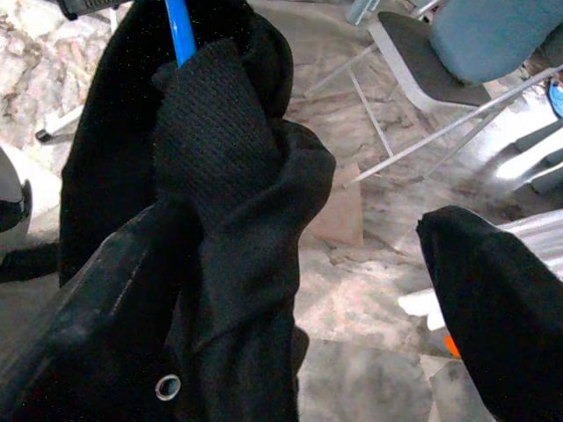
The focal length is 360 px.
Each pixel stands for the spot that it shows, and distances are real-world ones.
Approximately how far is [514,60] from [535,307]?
107.2 centimetres

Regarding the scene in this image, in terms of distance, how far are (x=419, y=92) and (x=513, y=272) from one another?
0.93m

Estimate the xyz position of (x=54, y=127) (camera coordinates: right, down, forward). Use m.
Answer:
(-0.578, -0.204, 0.898)

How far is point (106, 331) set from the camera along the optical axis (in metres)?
0.06

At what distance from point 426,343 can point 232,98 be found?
111.5cm

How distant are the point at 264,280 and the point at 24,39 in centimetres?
124.7

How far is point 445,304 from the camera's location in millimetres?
87

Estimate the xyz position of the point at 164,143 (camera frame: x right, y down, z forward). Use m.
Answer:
(-0.033, -0.018, 0.098)

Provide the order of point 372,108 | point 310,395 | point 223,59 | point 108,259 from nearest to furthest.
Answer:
point 108,259 → point 223,59 → point 310,395 → point 372,108

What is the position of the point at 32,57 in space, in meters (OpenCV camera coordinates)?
(-0.687, -0.413, 0.971)

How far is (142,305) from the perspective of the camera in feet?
0.21

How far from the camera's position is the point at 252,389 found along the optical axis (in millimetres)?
80

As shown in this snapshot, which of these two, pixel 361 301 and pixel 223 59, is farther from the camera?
pixel 361 301

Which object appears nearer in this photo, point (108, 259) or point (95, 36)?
point (108, 259)

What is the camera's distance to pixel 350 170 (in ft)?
3.98

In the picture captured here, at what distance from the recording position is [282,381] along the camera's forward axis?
8.5cm

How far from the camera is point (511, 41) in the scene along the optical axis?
0.89 meters

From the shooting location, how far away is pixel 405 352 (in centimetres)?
99.2

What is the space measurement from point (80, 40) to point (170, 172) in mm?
1209

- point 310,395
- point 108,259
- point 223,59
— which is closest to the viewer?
point 108,259

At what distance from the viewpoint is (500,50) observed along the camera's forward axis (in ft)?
2.97

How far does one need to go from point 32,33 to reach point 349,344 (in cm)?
122.9

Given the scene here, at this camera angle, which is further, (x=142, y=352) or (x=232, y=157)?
(x=232, y=157)
